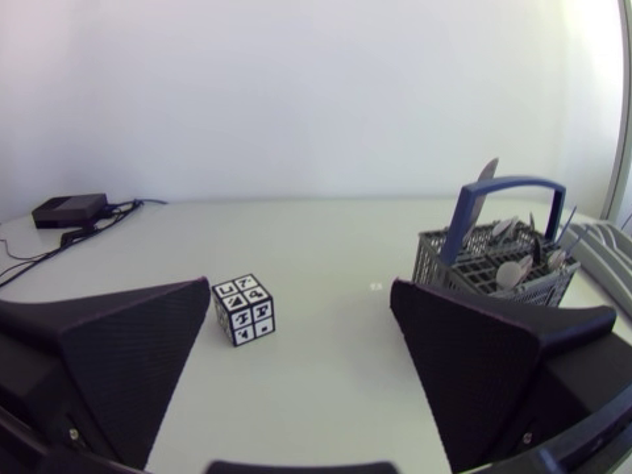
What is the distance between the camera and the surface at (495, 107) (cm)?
72.0
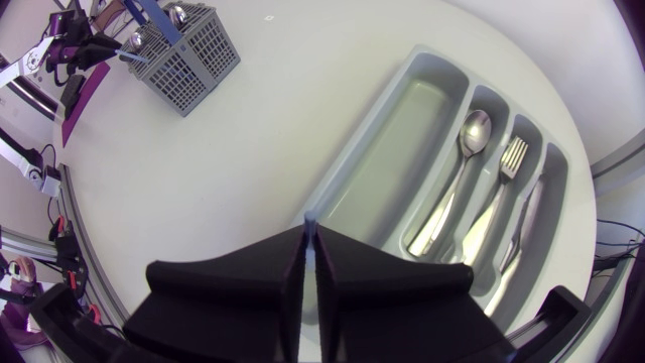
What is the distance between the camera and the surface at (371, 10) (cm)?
35.8
